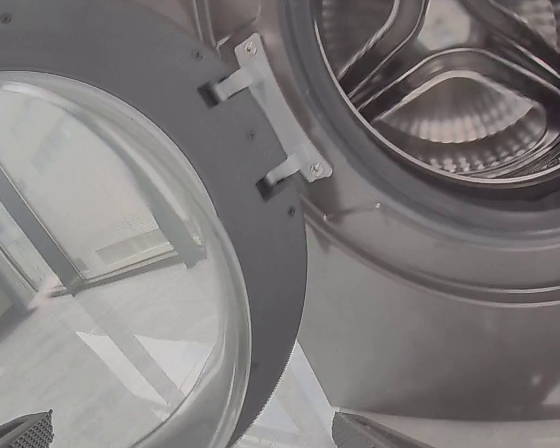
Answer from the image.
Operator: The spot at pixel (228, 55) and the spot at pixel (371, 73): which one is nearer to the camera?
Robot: spot at pixel (228, 55)
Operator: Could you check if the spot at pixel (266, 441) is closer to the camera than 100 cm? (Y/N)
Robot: Y.
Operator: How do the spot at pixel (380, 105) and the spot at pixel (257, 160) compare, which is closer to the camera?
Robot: spot at pixel (257, 160)
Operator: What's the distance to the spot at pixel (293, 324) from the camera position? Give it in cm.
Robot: 25.6
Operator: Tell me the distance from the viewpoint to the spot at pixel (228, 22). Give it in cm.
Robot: 22.8
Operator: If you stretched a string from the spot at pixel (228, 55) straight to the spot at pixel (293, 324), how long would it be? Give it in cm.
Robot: 23.5
